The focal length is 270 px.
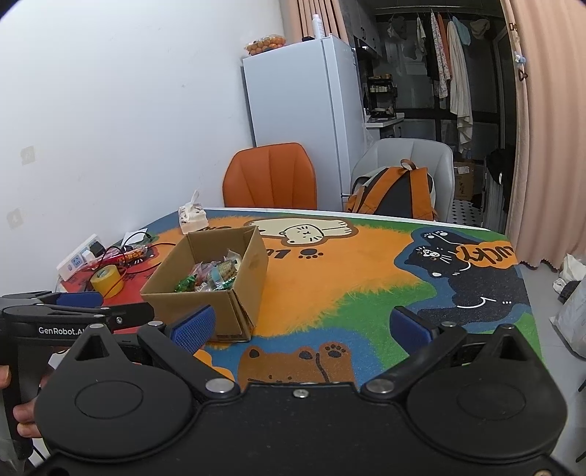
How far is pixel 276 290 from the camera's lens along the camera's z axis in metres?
0.49

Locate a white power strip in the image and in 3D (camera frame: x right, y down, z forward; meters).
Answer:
(79, 256), at (-0.704, 0.050, 0.659)

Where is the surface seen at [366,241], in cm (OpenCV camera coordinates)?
(15.2, 0.0, 61.7)

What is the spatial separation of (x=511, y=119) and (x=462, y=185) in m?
1.02

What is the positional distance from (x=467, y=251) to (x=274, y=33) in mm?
1845

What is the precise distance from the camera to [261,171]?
1.38 m

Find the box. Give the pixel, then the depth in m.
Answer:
(253, 267), 0.428 m

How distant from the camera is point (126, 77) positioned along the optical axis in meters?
0.77

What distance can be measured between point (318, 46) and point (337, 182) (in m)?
0.71

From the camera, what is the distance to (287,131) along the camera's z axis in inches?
53.72

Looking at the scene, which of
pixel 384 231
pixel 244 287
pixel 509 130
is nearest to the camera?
pixel 244 287

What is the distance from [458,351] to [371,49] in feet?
8.72

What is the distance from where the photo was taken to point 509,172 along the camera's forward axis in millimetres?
1351

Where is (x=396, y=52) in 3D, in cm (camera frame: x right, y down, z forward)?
(119.5, -235.6, 266.0)

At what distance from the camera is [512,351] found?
66mm

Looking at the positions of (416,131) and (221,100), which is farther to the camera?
(416,131)

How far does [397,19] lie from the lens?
191.3cm

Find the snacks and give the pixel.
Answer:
(212, 275)

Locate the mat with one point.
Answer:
[366, 271]

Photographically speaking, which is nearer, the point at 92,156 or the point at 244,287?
the point at 244,287

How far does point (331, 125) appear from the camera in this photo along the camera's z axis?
1262 millimetres
